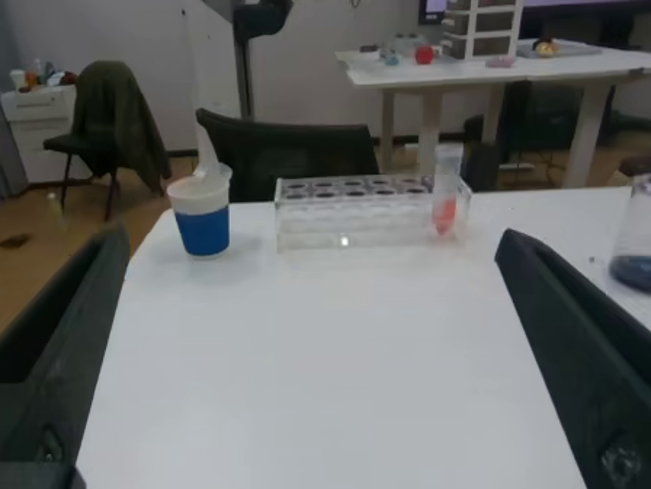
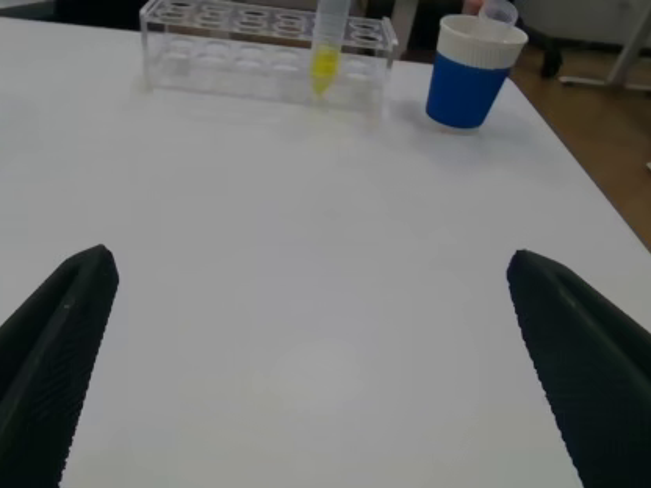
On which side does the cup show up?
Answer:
right
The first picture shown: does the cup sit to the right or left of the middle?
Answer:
left
